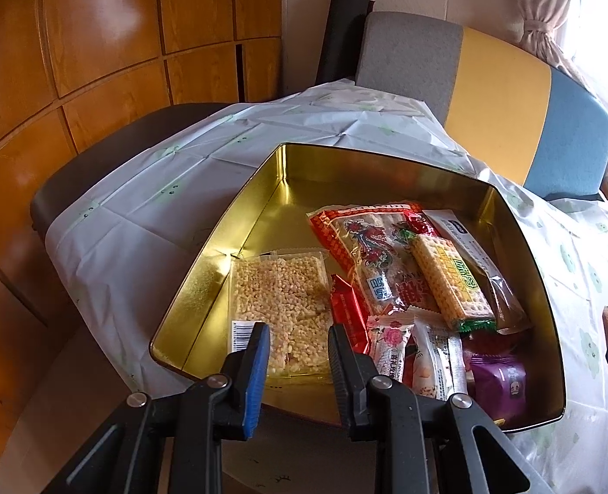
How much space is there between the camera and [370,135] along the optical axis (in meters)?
0.45

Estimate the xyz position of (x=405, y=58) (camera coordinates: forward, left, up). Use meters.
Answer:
(0.757, -0.377, 0.698)

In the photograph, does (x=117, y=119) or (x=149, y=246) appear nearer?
(x=149, y=246)

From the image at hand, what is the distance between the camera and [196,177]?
0.35 m

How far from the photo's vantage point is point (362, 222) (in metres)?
0.25

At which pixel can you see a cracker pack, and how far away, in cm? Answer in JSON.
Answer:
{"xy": [452, 282], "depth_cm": 17.8}

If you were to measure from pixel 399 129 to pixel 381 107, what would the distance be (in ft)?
0.62

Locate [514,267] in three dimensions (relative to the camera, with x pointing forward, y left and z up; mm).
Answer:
(209, -212, -18)

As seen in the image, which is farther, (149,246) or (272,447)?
(149,246)

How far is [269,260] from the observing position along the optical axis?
0.695ft

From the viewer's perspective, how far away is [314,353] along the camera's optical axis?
15.8cm

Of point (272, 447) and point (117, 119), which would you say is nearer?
point (272, 447)

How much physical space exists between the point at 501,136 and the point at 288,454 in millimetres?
1074

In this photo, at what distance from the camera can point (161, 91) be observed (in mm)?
690

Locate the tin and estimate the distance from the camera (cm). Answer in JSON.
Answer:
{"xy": [282, 199], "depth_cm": 30.9}

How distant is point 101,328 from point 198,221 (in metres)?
0.16

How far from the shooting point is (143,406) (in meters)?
0.06

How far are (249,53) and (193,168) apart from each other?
96.2 centimetres

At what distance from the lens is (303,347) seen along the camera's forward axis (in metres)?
0.16
